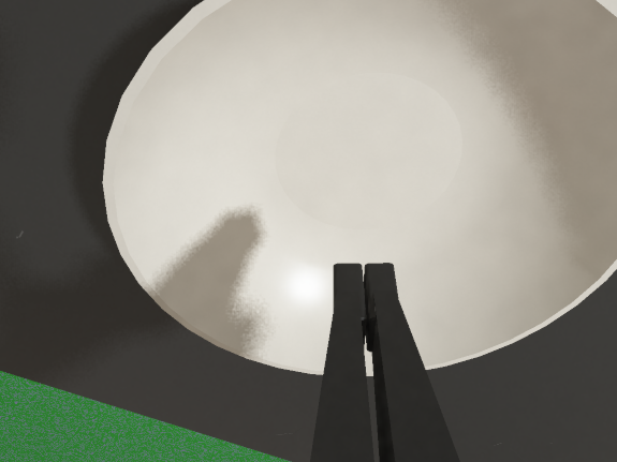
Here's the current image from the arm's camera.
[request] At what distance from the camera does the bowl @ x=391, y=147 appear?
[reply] 18.5 cm.
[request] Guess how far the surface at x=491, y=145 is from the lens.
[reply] 18.3 cm.
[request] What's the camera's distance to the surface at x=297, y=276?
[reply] 21.7 cm.
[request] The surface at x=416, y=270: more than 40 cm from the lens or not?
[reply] No.
